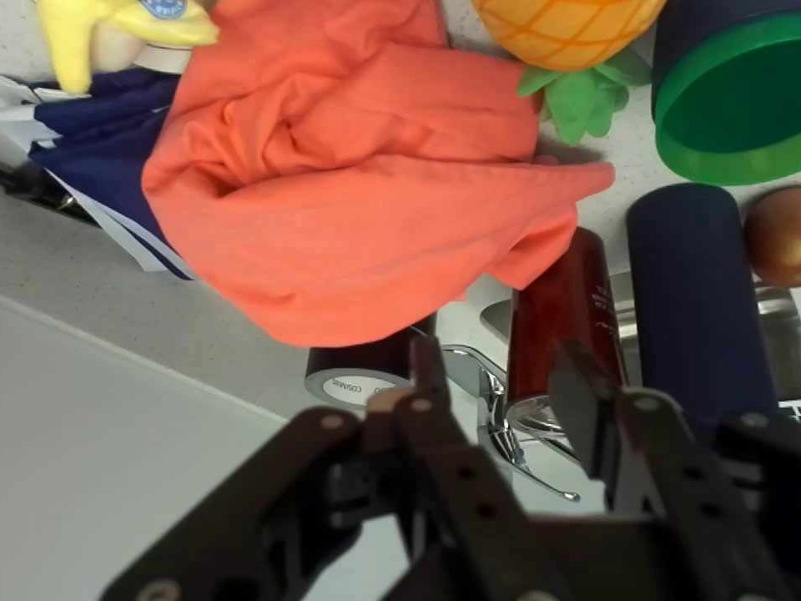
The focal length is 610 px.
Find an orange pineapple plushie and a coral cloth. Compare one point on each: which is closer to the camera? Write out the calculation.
Orange pineapple plushie: pixel (562, 34), depth ≈ 24.4 cm
Coral cloth: pixel (347, 189), depth ≈ 32.7 cm
Comparison: 24.4 < 32.7
Closer to the camera: orange pineapple plushie
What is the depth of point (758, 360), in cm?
36.0
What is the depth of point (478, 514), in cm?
8.8
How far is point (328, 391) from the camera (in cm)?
50.1
